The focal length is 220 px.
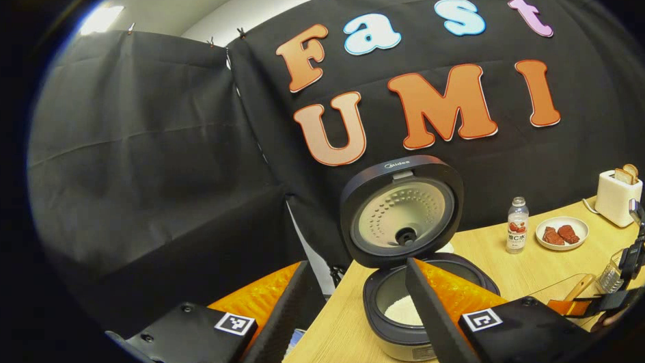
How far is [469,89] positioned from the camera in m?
0.561

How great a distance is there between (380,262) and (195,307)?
16.32 inches

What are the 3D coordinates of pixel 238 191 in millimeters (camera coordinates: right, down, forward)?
(-361, 49, 891)

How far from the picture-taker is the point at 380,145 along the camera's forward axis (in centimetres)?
79.3

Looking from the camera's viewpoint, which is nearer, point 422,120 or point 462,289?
point 462,289

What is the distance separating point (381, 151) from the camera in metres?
0.799

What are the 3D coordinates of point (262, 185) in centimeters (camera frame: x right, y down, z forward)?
(-29.0, 2.4, 103.1)

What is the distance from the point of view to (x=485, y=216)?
65.7 cm

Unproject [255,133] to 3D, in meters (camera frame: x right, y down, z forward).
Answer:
(-0.348, -0.273, 1.064)

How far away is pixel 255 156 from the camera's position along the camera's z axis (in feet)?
3.440

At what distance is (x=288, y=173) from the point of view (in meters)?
1.091

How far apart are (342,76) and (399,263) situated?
0.765m

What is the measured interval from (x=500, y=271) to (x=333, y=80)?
964 mm

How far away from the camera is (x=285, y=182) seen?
1.117m

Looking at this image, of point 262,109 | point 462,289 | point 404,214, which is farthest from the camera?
point 262,109

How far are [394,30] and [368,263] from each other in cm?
90.3

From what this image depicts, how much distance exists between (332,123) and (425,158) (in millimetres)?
611

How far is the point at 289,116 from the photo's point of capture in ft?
3.228

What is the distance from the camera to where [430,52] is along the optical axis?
0.587 meters

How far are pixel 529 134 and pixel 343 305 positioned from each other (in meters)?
0.891

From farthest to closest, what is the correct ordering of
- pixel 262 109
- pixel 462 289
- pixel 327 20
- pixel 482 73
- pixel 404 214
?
1. pixel 262 109
2. pixel 327 20
3. pixel 482 73
4. pixel 404 214
5. pixel 462 289

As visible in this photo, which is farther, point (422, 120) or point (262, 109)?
point (262, 109)

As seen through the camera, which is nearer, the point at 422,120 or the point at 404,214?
the point at 404,214
